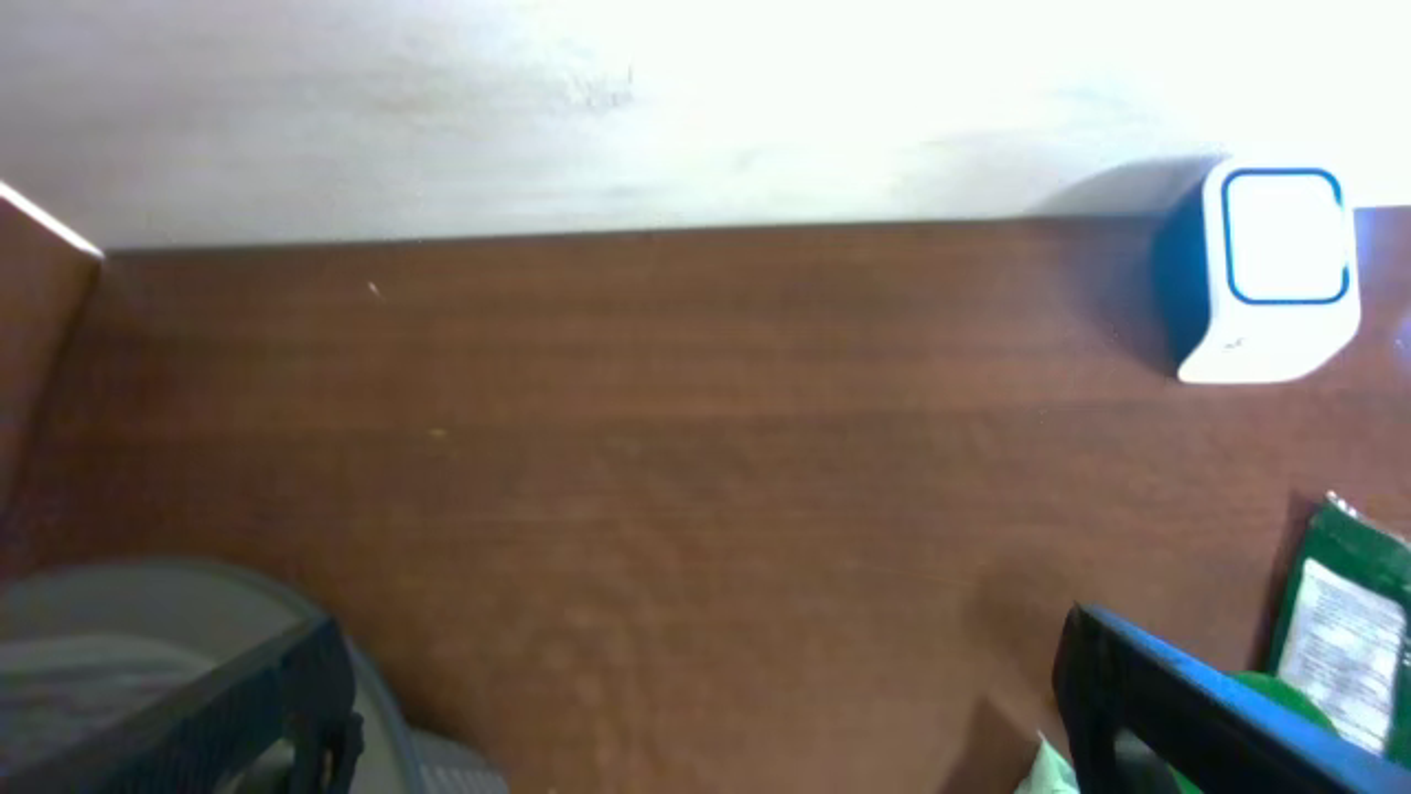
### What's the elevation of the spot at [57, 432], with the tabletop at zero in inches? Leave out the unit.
0.0

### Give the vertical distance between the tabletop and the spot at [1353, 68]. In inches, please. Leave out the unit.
5.2

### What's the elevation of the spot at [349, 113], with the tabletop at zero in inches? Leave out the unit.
4.9

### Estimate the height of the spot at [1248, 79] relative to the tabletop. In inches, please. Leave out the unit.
5.0

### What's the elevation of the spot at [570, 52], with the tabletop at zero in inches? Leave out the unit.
6.3

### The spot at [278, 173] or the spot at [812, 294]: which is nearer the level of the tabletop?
spot at [812, 294]

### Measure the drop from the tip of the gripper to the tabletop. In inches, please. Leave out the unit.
13.4

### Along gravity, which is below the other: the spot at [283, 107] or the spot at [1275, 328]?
spot at [1275, 328]

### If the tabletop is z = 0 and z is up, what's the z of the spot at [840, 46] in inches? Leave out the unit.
6.3

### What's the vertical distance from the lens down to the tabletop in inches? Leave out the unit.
17.3

